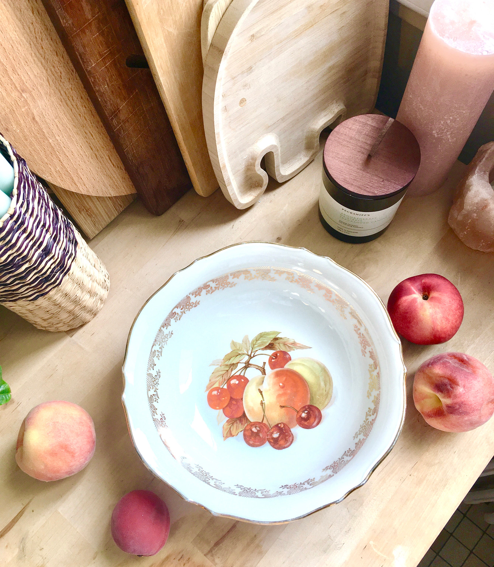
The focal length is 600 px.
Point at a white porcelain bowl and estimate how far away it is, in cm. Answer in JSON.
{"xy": [252, 312], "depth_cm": 54.2}
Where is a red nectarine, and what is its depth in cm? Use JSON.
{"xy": [426, 309], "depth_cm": 50.0}
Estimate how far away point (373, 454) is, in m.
0.463
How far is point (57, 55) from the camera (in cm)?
44.7
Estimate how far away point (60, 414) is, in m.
0.494
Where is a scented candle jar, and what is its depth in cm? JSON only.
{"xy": [366, 176], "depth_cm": 49.0}
